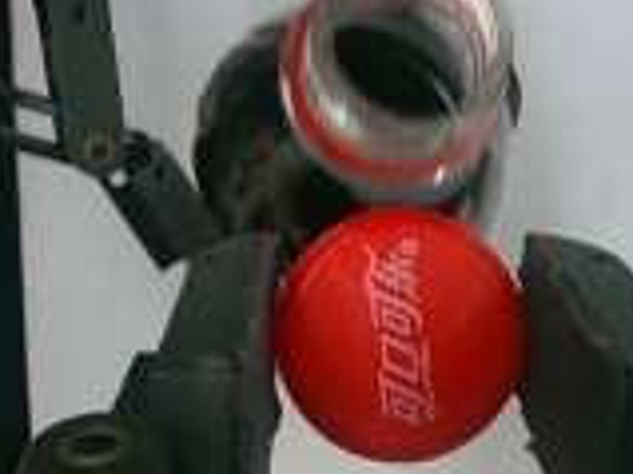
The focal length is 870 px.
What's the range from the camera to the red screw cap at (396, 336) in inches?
That's 3.9 in.

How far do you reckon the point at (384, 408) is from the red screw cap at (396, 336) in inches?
Somewhere around 0.3 in.

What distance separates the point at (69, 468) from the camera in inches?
2.6 in, roughly.

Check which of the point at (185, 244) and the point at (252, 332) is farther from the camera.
The point at (185, 244) is further away.

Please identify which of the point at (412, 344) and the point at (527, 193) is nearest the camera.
Going with the point at (412, 344).

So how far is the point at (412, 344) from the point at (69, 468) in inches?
Around 1.8 in, point to point.

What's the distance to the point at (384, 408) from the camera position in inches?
I'd estimate 3.9 in.

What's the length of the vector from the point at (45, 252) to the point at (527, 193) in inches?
~7.1 in

